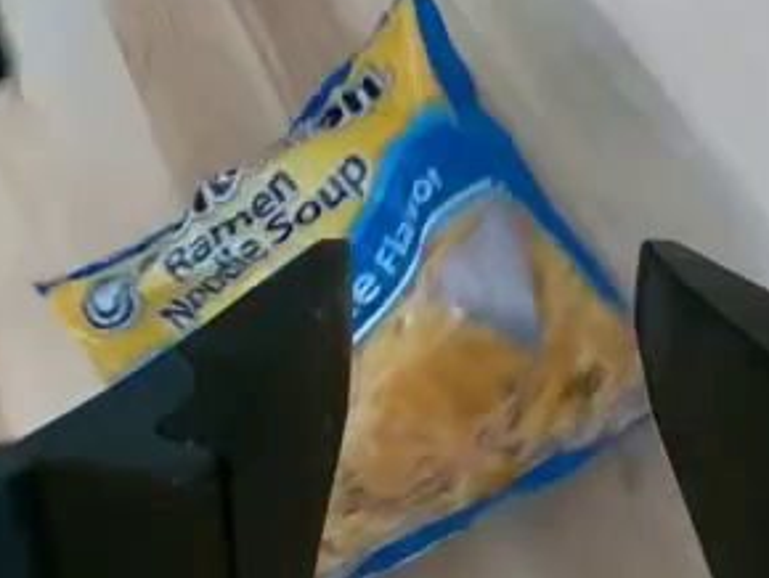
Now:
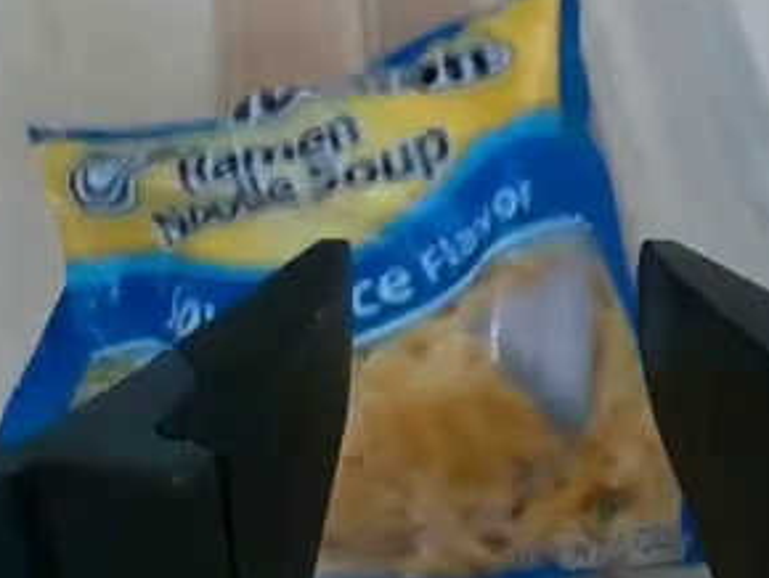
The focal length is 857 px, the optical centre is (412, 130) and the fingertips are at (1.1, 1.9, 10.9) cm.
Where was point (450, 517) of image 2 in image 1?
[470, 444]
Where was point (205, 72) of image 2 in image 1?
[162, 182]
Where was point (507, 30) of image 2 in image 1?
[382, 55]
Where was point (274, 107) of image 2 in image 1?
[223, 188]
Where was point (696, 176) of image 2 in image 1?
[581, 110]
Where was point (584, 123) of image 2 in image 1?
[476, 104]
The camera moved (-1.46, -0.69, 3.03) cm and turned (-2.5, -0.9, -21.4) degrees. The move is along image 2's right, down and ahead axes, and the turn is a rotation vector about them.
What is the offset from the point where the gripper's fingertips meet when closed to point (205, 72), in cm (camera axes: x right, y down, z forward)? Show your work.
In image 1: (162, 182)
Lens distortion: small
Corrected for the turn = (162, 182) rotated by (2.5, 0.9, 21.4) degrees = (181, 53)
Parallax in x = 181 - 205 = -24 px
Pixels from centre = 181 - 412 = -231 px
Depth = (focal length * move right - pixels from centre * move ahead) / parallax = (857 * (-1.46) - (-231) * 3.03) / (-24) = (-1251.22 - (-699.93)) / (-24) = -551.29 / (-24) = 23.0 cm
Right of the camera = (x - centre x) * depth / focal length = (205 - 412) * 23.0 / 857 = -5.6 cm
Down from the camera = (y - centre y) * depth / focal length = (72 - 130) * 23.0 / 857 = -1.6 cm
From the fingertips = (right, down, depth) - fingertips = (-5.6, -1.6, 23.0) - (1.1, 1.9, 10.9) = (-6.7, -3.5, 12.1) cm
Between the fingers? no
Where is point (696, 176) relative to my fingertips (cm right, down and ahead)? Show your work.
In image 1: (581, 110)
Lens distortion: small
Corrected for the turn = (581, 110) rotated by (2.5, 0.9, 21.4) degrees = (597, 139)
Parallax in x = 597 - 696 = -99 px
Pixels from centre = 597 - 412 = 185 px
Depth = (focal length * move right - pixels from centre * move ahead) / parallax = (857 * (-1.46) - 185 * 3.03) / (-99) = (-1251.22 - 560.55) / (-99) = -1811.77 / (-99) = 18.3 cm
Right of the camera = (x - centre x) * depth / focal length = (696 - 412) * 18.3 / 857 = 6.1 cm
Down from the camera = (y - centre y) * depth / focal length = (176 - 130) * 18.3 / 857 = 1.0 cm
From the fingertips = (right, down, depth) - fingertips = (6.1, 1.0, 18.3) - (1.1, 1.9, 10.9) = (5.0, -0.9, 7.4) cm
Between the fingers? no
